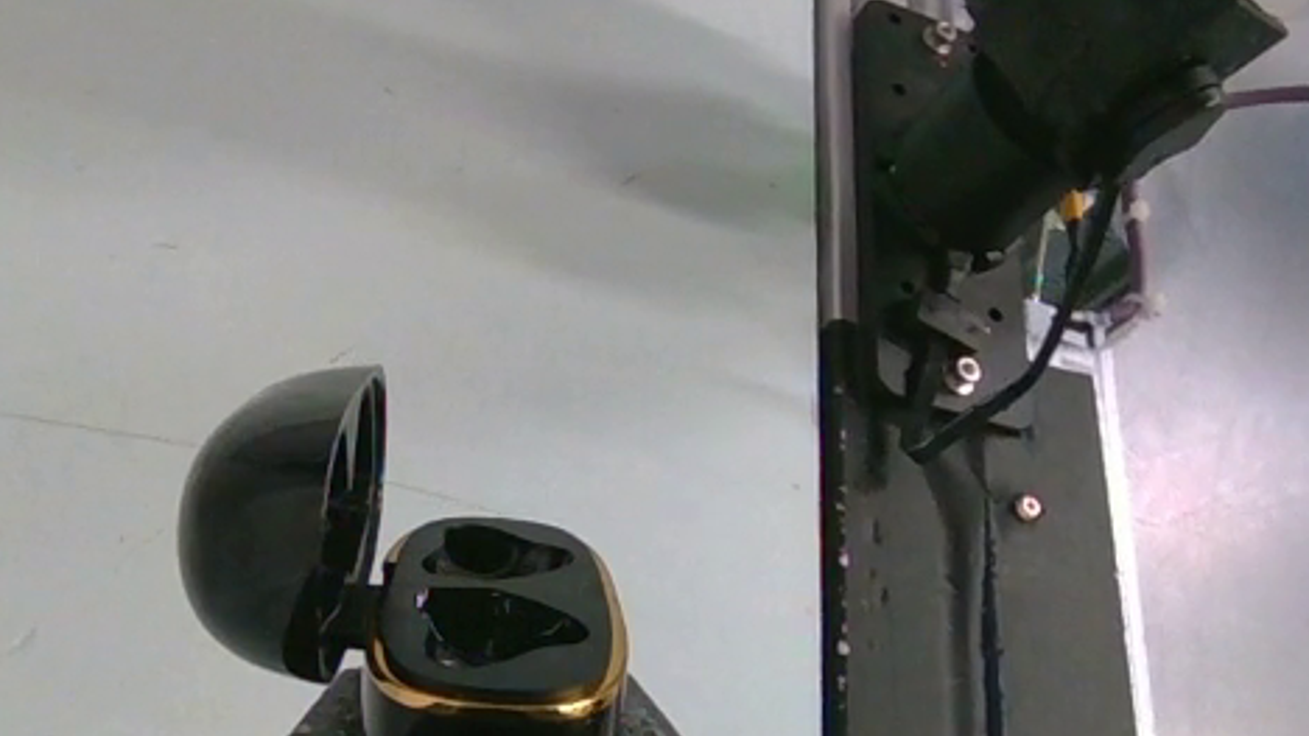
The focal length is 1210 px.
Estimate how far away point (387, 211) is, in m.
0.411
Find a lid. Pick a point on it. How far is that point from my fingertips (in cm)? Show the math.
Where the fingertips would meet: at (496, 702), depth ~ 14.9 cm
Lid: at (281, 502), depth ~ 9.7 cm
Forward = object depth - fingertip depth = 9.7 - 14.9 = -5.2 cm
Right of the fingertips ~ -1.7 cm
Down from the fingertips ~ -2.3 cm
Total distance = sqrt(forward**2 + right**2 + down**2) = sqrt((-5.2)**2 + (-1.7)**2 + (-2.3)**2) = 5.9 cm
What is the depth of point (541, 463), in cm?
39.4
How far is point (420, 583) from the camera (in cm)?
10.3
